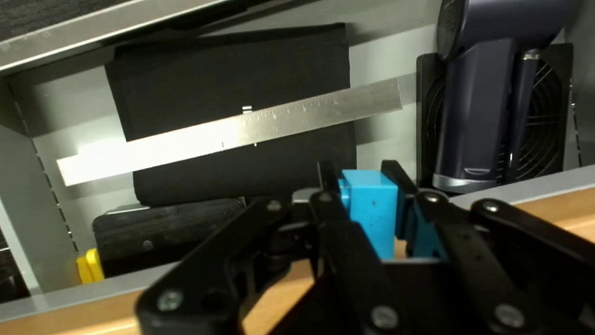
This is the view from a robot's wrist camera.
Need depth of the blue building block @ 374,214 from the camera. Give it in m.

Approximately 0.141 metres.

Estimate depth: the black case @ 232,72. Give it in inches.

That's 11.5 inches.

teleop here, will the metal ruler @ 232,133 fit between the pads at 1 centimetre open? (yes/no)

no

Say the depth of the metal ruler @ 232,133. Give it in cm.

Its depth is about 29.6 centimetres.

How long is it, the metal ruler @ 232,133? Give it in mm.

I'd guess 305 millimetres.

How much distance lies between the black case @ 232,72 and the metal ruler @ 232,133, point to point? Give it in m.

About 0.053 metres, straight-line.

